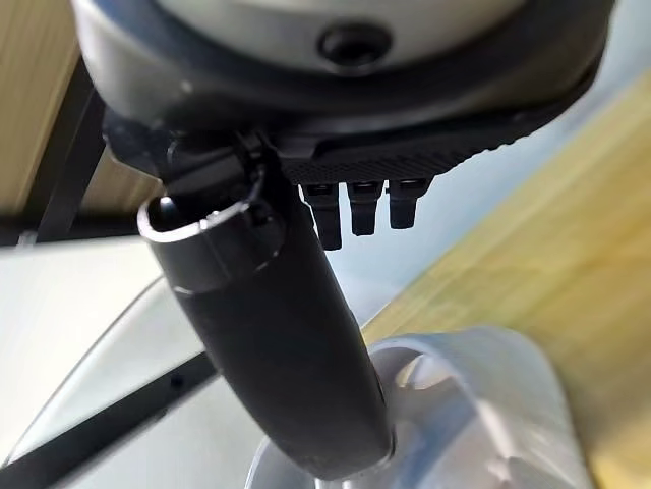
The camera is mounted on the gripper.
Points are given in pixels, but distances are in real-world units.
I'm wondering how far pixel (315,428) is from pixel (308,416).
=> 0.6 centimeters
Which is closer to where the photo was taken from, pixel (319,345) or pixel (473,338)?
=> Pixel (319,345)
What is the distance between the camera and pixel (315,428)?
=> 8.5 centimeters
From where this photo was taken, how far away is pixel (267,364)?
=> 7.1 centimeters
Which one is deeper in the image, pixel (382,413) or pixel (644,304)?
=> Pixel (644,304)
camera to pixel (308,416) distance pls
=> 8.2 centimeters
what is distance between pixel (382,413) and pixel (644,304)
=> 17.6 centimeters
